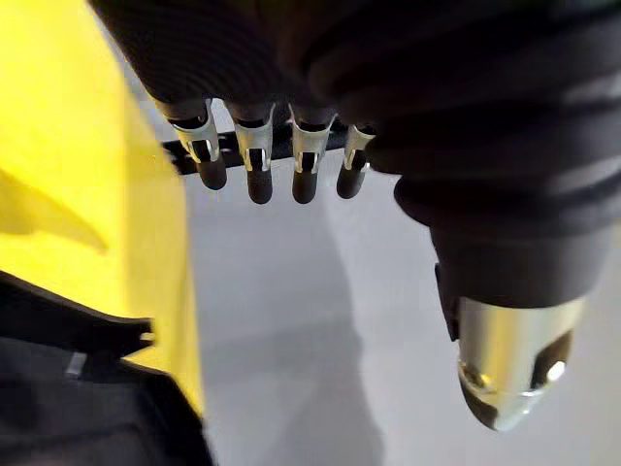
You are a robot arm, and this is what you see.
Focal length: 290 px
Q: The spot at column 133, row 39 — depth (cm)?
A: 6.4 centimeters
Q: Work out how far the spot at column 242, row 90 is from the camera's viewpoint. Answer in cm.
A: 7.9 centimeters
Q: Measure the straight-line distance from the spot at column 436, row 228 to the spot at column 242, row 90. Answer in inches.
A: 2.5 inches
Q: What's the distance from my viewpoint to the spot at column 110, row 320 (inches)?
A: 6.3 inches
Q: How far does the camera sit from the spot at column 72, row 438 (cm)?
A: 14.5 centimeters
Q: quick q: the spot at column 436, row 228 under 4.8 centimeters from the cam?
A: No
